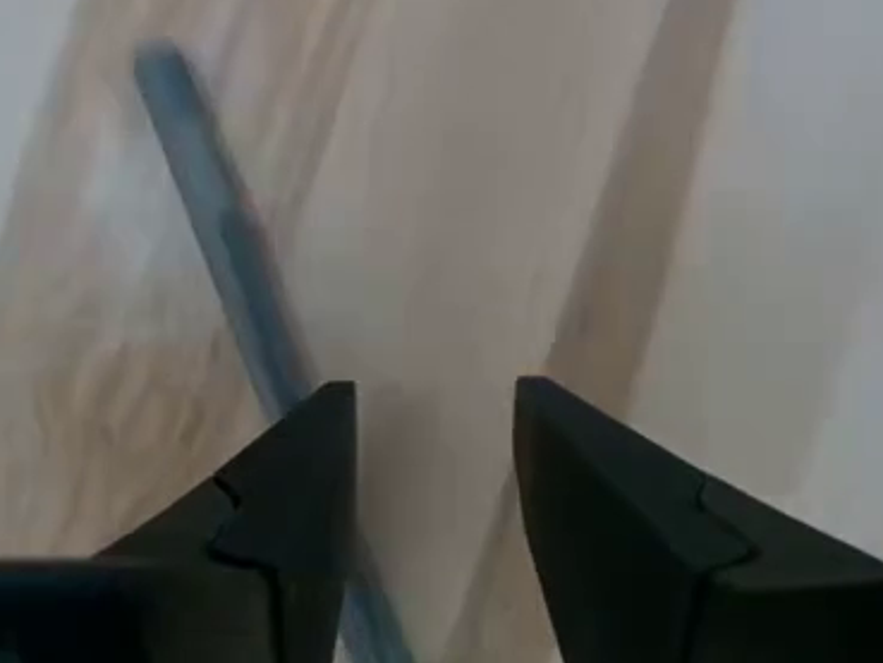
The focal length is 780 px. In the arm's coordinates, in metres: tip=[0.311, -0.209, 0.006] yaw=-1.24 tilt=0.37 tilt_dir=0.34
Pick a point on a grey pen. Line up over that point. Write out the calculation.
Grey pen: pixel (216, 238)
Spot straight below the gripper: (432, 403)
Offset right in the image ~ -0.034 m
Offset up in the image ~ 0.027 m
Image right, in the arm's axes = (cos(yaw), sin(yaw)) = (cos(-1.24), sin(-1.24)) = (0.325, -0.946)
Image up, in the arm's axes = (-sin(yaw), cos(yaw)) = (0.946, 0.325)
Move = offset right * image right + offset up * image up = -0.034 * (0.325, -0.946) + 0.027 * (0.946, 0.325) = (0.014, 0.041) m
Target = tip + move = (0.311, -0.209) + (0.014, 0.041) = (0.325, -0.168) m
Length of the move = sqrt(0.014**2 + 0.041**2) = 0.043 m
Lined up before moving (within 0.02 m)? 0.043 >= 0.02, so no
